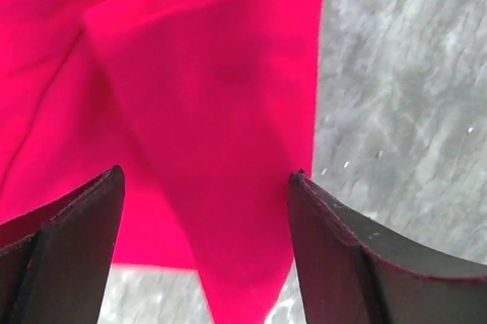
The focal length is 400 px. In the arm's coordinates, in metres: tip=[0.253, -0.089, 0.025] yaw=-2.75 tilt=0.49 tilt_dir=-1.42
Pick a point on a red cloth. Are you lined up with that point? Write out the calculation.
Red cloth: at (87, 29)
Spot straight below the gripper: (202, 166)
Offset right in the image ≈ -0.040 m
Offset up in the image ≈ 0.053 m
Image right, in the arm's axes = (cos(yaw), sin(yaw)) = (cos(-2.75), sin(-2.75)) = (-0.924, -0.382)
Image up, in the arm's axes = (-sin(yaw), cos(yaw)) = (0.382, -0.924)
Move = offset right * image right + offset up * image up = -0.040 * (-0.924, -0.382) + 0.053 * (0.382, -0.924) = (0.057, -0.034) m
New position = tip + move = (0.253, -0.089) + (0.057, -0.034) = (0.310, -0.123) m
Length of the move = sqrt(0.057^2 + (-0.034)^2) = 0.066 m
Lined up (within 0.02 m)? 0.066 >= 0.02, so no
